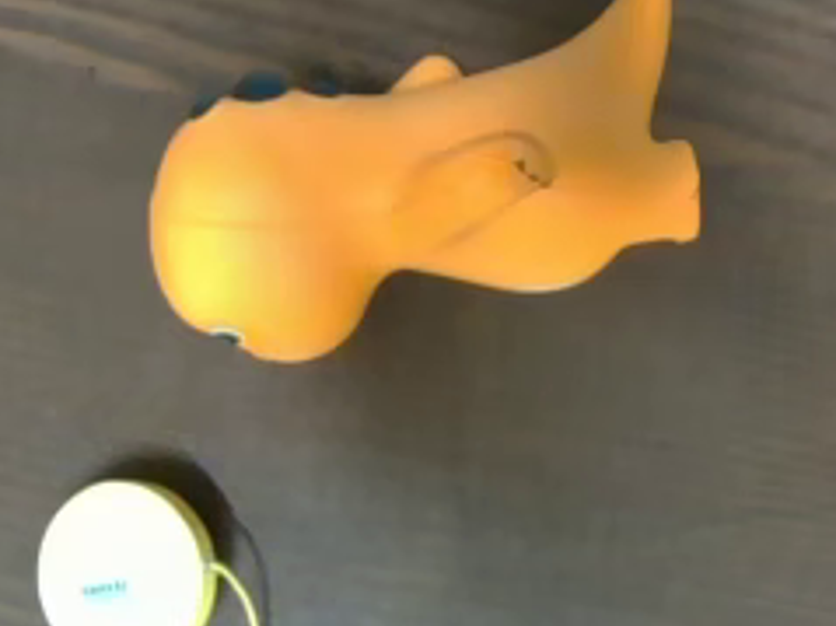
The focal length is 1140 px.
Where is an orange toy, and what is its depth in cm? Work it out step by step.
Pixel: (484, 180)
Opposite edges: (163, 276), (651, 103)
Span in the image = sqrt((651 - 163)^2 + (276 - 103)^2) = 518 px
Physical span: about 12.9 cm
Depth = focal length * physical span / span in the image = 1140 * 12.9 / 518 = 28.4 cm
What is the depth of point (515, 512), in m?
0.326
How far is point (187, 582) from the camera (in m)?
0.294
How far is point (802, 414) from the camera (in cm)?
33.7
